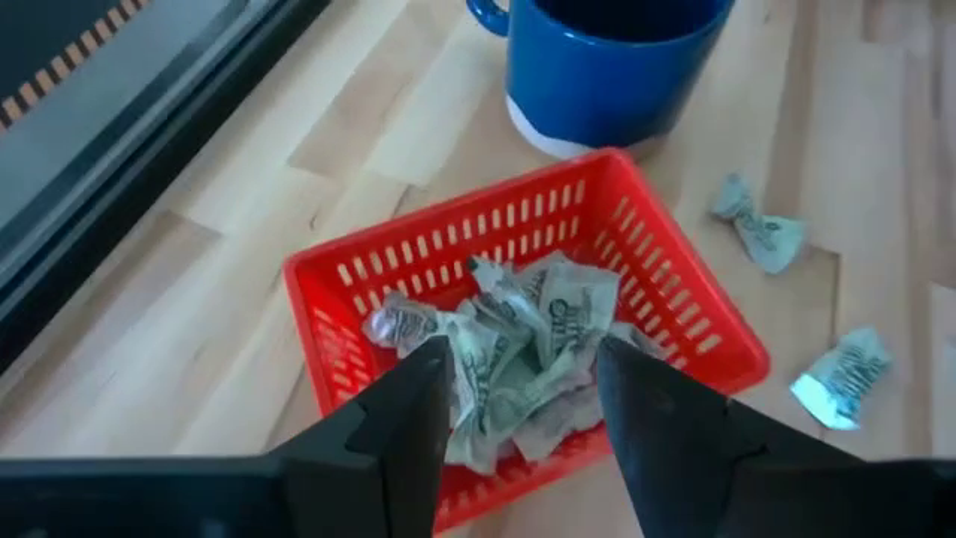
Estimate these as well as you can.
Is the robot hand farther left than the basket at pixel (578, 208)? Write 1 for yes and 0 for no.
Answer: 1
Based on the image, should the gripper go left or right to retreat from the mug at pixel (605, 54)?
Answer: Left.
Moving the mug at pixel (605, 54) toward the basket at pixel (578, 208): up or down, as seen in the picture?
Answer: Down.
